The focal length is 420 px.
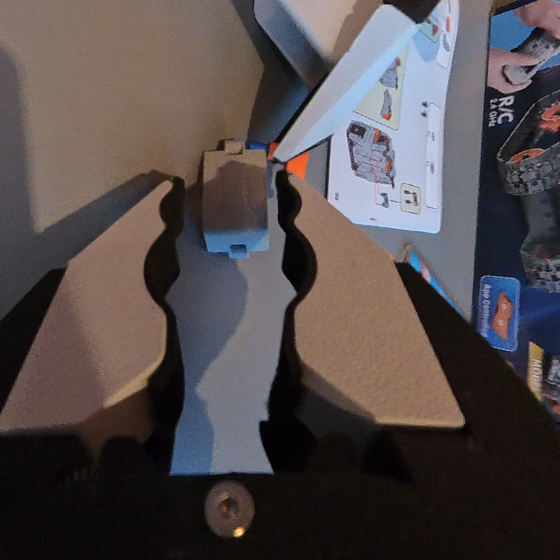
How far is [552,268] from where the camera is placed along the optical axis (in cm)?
31.5

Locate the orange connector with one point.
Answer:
(297,163)

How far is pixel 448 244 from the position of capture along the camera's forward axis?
0.318 meters

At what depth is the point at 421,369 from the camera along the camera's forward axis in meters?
0.077

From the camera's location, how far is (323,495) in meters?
0.057

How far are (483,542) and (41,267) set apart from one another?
11.8 centimetres

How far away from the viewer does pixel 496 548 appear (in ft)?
0.181

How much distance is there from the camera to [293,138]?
0.151 meters

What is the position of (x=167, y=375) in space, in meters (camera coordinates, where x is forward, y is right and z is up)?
(0.074, -0.020, -0.016)

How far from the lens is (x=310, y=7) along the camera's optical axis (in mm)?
139

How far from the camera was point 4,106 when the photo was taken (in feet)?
0.343

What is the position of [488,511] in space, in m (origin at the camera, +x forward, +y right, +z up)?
(0.062, 0.026, -0.028)
